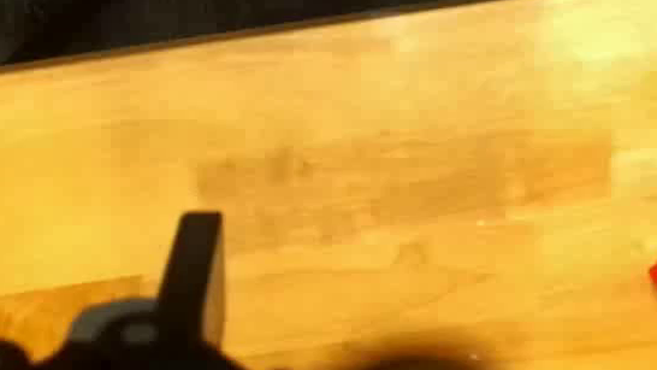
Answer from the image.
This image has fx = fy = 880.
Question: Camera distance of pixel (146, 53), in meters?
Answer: 0.543 meters

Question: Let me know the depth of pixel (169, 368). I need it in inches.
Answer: 4.2 inches

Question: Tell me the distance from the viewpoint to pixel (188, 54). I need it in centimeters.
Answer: 54.0 centimeters

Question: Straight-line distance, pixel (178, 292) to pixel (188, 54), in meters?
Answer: 0.431 meters

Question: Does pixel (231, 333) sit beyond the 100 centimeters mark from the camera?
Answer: no

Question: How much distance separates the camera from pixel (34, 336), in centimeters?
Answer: 61.8 centimeters

